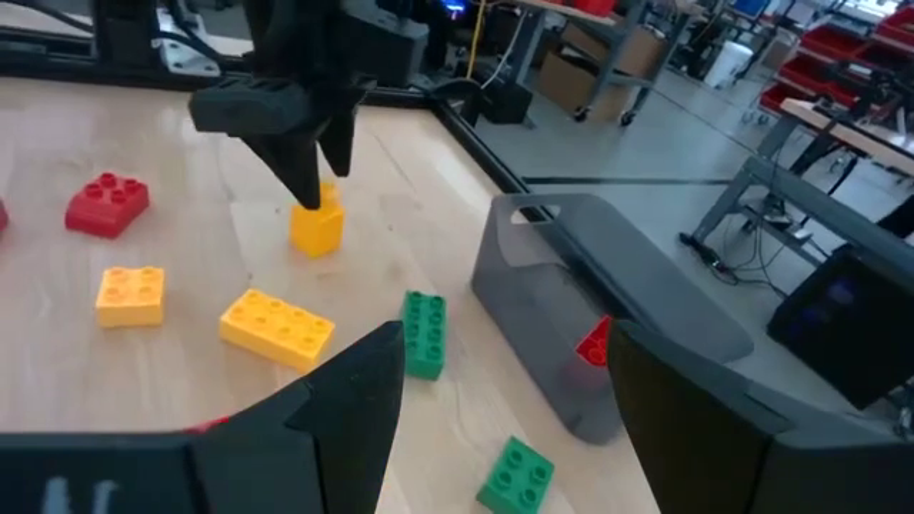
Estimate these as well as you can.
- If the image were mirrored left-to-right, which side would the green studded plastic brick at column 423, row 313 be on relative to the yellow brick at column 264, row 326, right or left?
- Left
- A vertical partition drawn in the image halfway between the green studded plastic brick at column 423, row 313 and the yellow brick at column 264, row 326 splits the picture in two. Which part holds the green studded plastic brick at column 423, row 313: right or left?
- Right
